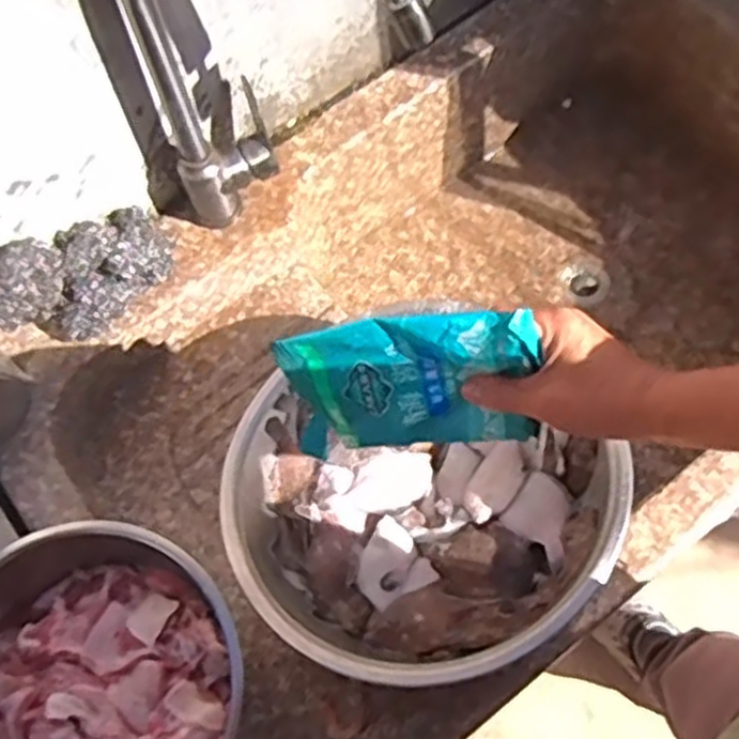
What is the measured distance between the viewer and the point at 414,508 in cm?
67.7

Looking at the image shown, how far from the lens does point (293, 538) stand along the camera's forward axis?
26.76 inches

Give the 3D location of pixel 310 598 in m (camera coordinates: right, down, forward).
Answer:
(-0.046, 0.182, 0.648)

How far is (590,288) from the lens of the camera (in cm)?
94.6

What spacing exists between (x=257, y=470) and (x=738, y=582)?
94.8cm

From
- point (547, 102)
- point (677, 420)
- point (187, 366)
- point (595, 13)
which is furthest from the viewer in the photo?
point (547, 102)

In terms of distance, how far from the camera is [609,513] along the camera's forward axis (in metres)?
0.589

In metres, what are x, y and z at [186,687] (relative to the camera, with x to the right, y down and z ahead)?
(-0.132, 0.230, 0.594)

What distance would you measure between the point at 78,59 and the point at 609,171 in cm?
63.2

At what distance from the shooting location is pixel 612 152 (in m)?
1.018

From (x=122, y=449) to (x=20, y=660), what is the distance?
23.0 cm

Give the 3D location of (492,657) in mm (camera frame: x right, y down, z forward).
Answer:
(86, 201, 564)

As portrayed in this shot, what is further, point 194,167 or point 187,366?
point 187,366

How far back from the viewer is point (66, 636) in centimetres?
61.0

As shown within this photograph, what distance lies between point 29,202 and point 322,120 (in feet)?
0.967

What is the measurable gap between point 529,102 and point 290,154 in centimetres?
31.6

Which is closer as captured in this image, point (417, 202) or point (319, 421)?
point (319, 421)

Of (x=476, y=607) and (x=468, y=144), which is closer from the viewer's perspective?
(x=476, y=607)

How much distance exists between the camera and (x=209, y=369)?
82.1cm

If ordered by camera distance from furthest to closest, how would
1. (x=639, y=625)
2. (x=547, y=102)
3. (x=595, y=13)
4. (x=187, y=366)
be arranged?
(x=639, y=625) → (x=547, y=102) → (x=595, y=13) → (x=187, y=366)

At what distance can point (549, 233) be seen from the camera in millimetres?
980

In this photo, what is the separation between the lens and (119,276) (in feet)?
2.488

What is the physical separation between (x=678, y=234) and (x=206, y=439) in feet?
1.936
